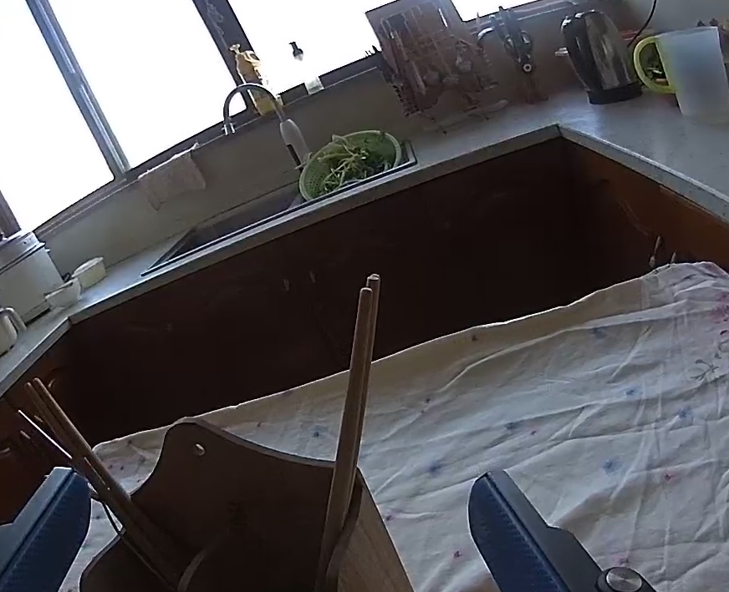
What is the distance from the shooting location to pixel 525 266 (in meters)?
1.220

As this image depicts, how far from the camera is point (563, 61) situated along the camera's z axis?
1365mm

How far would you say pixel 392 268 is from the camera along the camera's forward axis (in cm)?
124.4

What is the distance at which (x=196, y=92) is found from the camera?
1.787 meters

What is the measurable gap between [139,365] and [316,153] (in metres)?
0.813

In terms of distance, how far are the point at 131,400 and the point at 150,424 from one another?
0.101 meters

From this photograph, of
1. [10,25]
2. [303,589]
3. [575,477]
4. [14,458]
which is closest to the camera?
[303,589]

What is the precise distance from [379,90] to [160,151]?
0.906 m

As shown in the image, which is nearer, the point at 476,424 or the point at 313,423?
the point at 476,424

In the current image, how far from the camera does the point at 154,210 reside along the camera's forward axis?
176.6 cm

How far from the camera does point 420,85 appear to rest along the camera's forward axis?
1.399 meters

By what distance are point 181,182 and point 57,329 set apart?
2.299ft

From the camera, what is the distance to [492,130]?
4.033 feet

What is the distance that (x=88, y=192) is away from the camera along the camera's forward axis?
6.374ft

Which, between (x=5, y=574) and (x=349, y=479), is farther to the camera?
(x=349, y=479)

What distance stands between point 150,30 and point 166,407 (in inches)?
56.06

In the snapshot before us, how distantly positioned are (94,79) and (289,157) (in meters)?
0.942

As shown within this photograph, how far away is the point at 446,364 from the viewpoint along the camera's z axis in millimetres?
488

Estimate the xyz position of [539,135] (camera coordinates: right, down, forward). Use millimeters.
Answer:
(406, -363, 1087)

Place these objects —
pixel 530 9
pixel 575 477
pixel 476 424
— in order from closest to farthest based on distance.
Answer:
pixel 575 477, pixel 476 424, pixel 530 9

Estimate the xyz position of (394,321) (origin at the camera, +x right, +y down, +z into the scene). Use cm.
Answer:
(7.6, 6.5, 130.4)

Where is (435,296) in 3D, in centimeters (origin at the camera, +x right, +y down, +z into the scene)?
(17.5, 0.1, 127.0)

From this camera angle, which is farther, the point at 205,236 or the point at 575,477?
the point at 205,236
